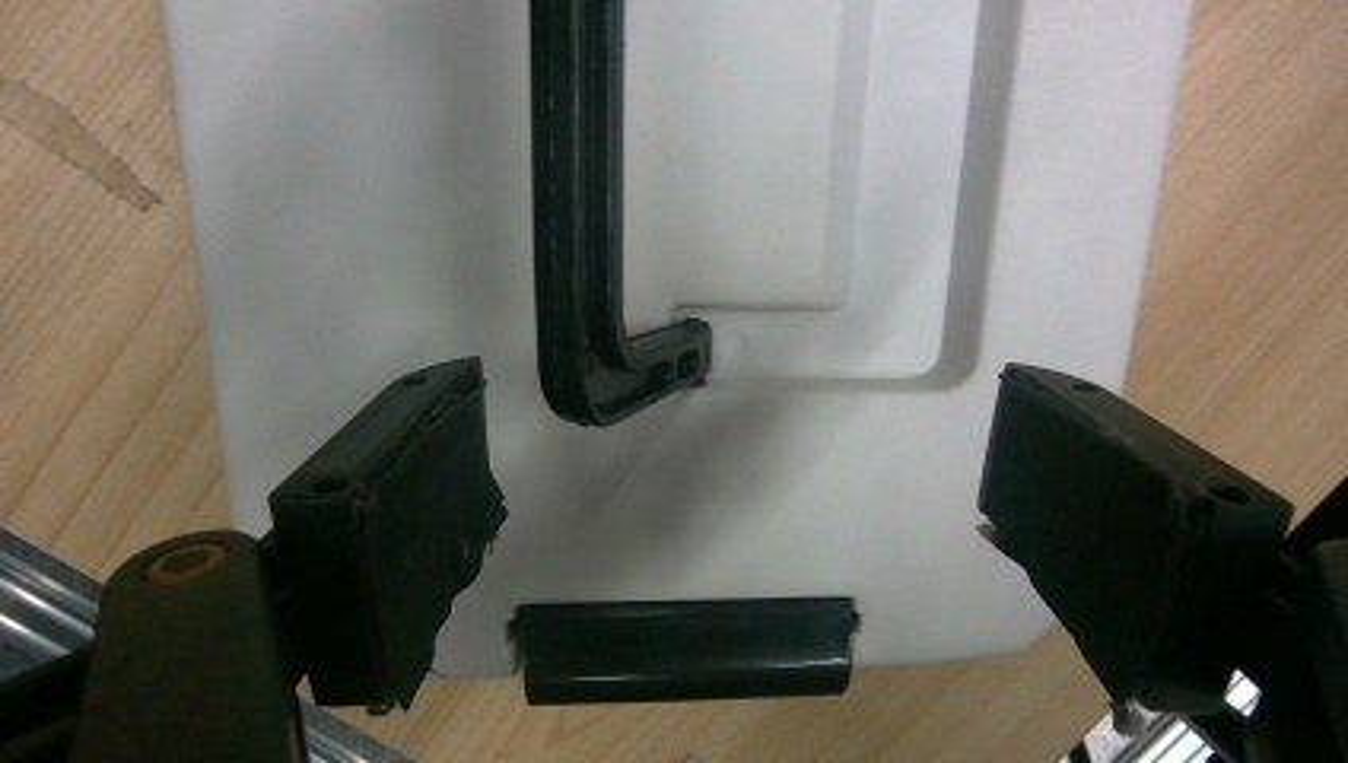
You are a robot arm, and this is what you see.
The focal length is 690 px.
real length of the black latch located at column 685, row 650: 68 millimeters.
larger camera distance the black handle located at column 589, row 240 or the black latch located at column 685, row 650: The black latch.
width (the black latch located at column 685, row 650): 19 millimeters.
